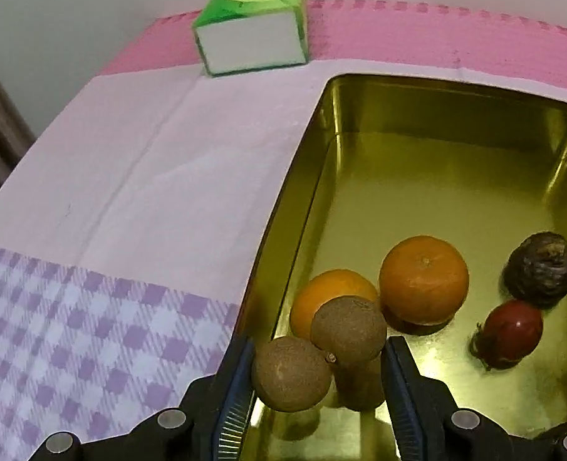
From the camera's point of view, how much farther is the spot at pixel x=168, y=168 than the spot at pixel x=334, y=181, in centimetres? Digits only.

4.0

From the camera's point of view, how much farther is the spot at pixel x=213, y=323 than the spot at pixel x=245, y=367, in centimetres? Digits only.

9.0

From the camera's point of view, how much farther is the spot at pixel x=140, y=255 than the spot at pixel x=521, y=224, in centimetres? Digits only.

3.6

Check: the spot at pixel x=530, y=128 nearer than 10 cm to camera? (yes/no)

No.

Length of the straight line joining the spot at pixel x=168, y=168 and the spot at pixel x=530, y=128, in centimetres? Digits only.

25.5

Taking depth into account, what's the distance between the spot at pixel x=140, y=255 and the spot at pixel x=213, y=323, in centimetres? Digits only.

7.2

